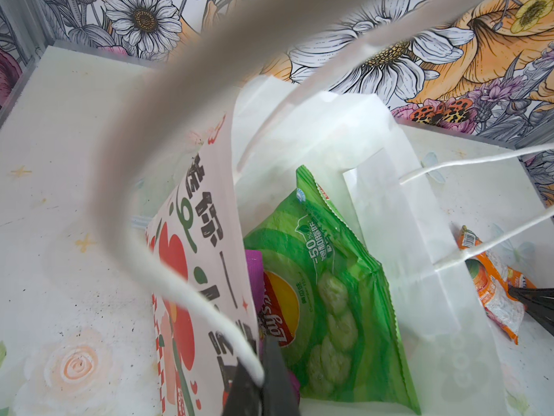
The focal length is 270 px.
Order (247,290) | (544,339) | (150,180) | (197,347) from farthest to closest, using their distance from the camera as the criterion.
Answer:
(544,339) > (150,180) > (197,347) > (247,290)

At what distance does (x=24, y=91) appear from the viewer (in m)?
0.395

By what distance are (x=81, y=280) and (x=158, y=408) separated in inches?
6.59

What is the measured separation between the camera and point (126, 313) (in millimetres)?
318

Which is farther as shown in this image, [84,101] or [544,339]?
[544,339]

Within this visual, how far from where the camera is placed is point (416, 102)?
65.9 cm

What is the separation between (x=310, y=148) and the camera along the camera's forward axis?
212mm

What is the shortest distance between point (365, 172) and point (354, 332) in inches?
4.67

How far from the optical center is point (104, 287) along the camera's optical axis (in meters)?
0.321

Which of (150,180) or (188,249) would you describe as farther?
(150,180)

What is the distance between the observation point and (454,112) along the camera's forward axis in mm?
694

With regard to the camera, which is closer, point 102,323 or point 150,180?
point 102,323

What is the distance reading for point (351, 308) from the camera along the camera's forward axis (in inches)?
8.19

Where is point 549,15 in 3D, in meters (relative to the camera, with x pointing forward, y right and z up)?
(0.505, 0.489, 0.324)

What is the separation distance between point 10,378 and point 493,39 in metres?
0.880

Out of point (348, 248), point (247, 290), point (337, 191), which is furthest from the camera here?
point (337, 191)

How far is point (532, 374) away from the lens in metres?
0.463

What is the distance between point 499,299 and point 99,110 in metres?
0.725

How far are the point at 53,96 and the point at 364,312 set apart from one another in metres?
0.531

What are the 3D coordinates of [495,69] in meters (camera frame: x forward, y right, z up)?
(0.595, 0.464, 0.277)

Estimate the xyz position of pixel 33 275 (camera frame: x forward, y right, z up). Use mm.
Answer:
(303, -292, -75)

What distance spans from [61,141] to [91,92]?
103 mm

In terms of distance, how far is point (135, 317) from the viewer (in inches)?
12.54
